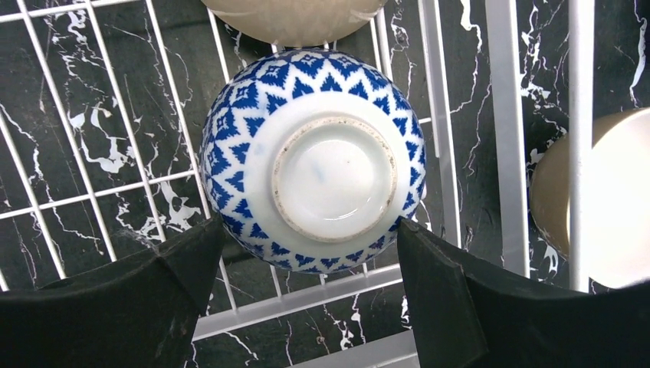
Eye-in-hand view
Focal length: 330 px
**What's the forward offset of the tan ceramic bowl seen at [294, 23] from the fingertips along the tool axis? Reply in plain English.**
Roughly 6.2 cm ahead of the tips.

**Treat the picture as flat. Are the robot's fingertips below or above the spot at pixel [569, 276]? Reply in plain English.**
The robot's fingertips appear above the spot at pixel [569, 276] in the picture.

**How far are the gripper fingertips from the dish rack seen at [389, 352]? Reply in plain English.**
Roughly 6.3 cm.

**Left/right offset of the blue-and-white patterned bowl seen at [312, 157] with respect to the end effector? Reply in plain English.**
It's 0.3 cm right.

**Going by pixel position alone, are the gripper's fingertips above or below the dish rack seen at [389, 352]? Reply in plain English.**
The gripper's fingertips appear above the dish rack seen at [389, 352] in the photo.

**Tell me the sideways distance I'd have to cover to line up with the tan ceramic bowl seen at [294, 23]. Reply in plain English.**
Around 0.5 cm left.

